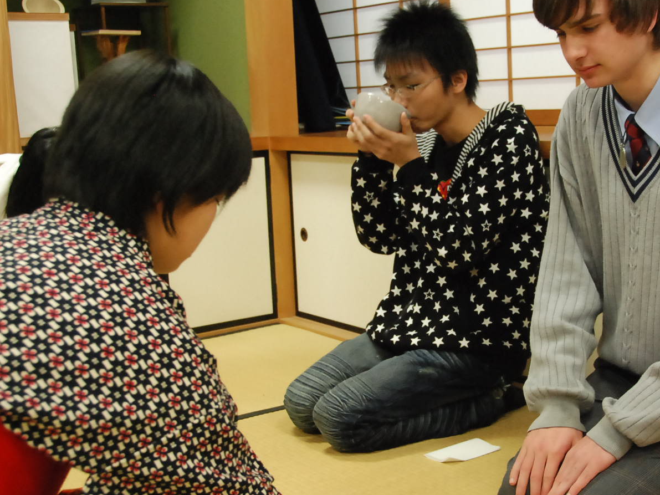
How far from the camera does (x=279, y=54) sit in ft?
12.5

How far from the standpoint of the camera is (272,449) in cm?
245

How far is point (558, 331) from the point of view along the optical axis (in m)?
1.94

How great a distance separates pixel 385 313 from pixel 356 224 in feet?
0.89

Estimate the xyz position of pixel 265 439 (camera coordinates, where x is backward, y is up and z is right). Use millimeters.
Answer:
(-2522, -512, -170)

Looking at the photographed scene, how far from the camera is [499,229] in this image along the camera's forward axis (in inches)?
90.8

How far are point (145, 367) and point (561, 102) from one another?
2.48m

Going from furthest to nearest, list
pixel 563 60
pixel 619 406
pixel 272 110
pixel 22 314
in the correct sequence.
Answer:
pixel 272 110
pixel 563 60
pixel 619 406
pixel 22 314

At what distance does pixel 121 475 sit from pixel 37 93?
277cm

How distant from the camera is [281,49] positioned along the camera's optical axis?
12.5 ft

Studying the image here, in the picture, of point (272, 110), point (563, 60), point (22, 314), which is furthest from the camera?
point (272, 110)

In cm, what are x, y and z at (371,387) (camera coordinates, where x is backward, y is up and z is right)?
(-238, -35, 10)

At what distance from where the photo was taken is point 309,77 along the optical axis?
12.9 feet

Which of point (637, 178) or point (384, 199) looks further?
point (384, 199)

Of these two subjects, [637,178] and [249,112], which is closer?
[637,178]

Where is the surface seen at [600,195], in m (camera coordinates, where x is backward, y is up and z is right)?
(-1.93, 0.11, 0.56)

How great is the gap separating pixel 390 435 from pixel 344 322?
122 cm

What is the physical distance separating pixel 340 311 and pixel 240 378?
0.63 meters

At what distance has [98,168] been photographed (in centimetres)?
109

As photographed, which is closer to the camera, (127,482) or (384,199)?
(127,482)

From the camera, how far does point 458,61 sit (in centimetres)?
236

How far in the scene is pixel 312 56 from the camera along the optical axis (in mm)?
3945

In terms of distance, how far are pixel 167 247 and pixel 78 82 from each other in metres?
3.01
